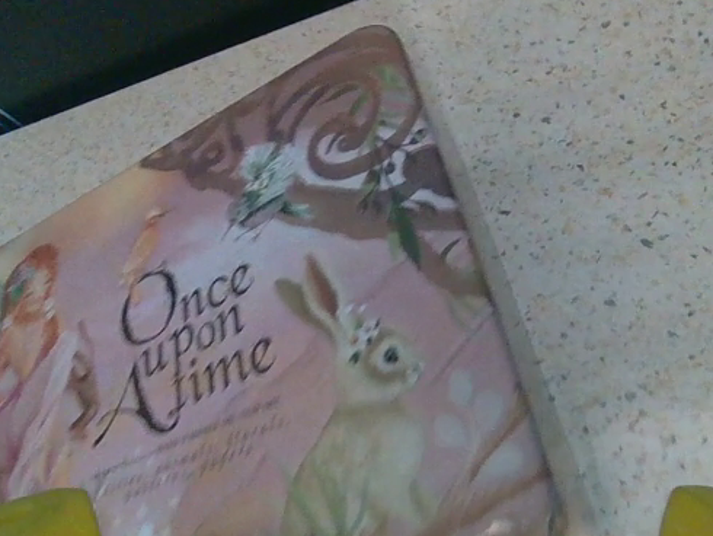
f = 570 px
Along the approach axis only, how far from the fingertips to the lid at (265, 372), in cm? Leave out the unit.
7

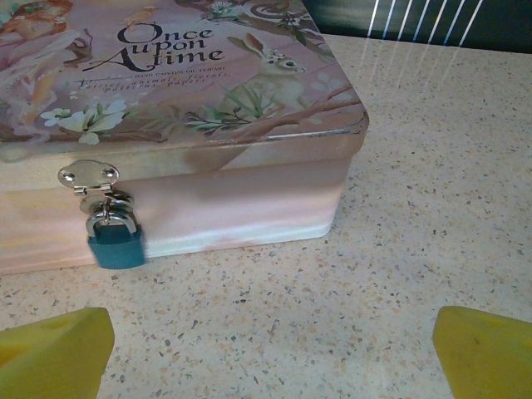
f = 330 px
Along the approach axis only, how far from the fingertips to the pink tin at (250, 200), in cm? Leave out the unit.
8

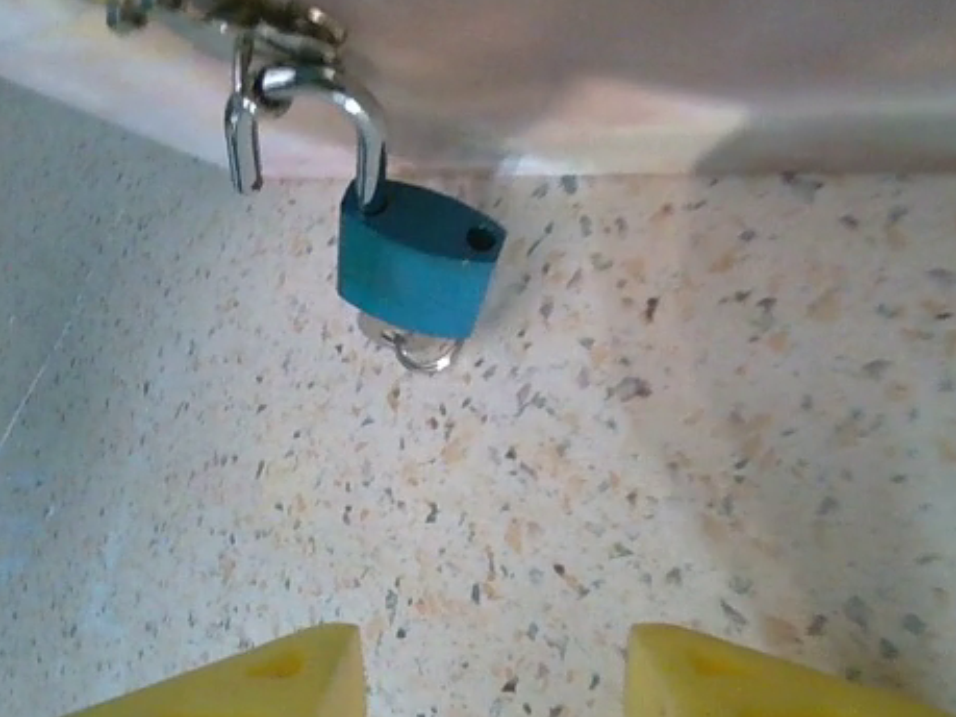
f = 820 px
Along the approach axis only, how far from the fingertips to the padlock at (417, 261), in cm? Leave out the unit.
5

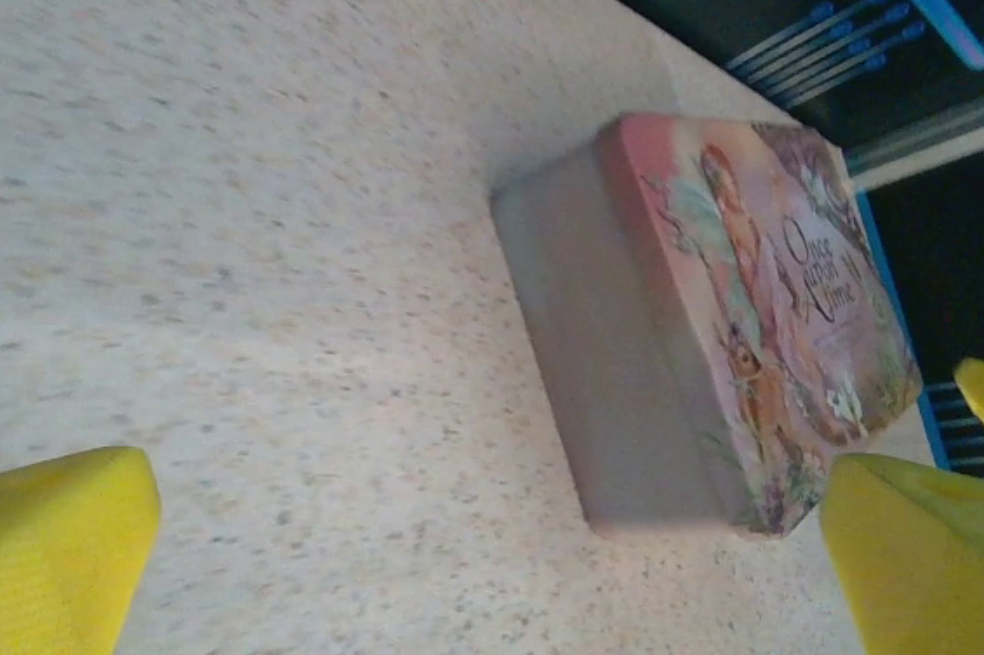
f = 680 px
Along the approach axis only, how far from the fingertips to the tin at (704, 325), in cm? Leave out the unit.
16

